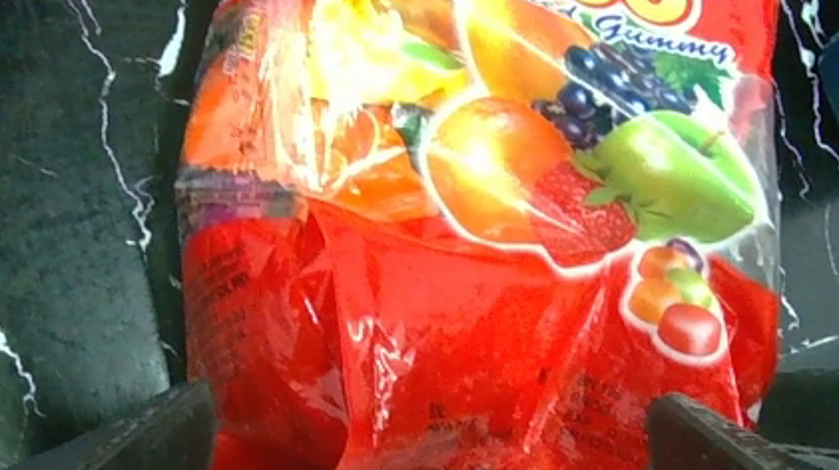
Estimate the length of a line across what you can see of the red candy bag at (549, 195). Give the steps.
True size ~ 12.4 cm
Opposite edges: (180, 194), (774, 197)
Size in the image = sqrt((774 - 180)**2 + (197 - 194)**2) = 594 px
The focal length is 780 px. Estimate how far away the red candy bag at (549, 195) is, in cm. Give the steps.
Depth = focal length * true size / size in the image = 780 * 12.4 / 594 = 16.3 cm
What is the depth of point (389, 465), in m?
0.14
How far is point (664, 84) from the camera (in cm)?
16.0
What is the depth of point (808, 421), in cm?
19.8
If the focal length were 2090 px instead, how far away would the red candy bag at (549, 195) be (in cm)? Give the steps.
Depth = focal length * true size / size in the image = 2090 * 12.4 / 594 = 43.6 cm
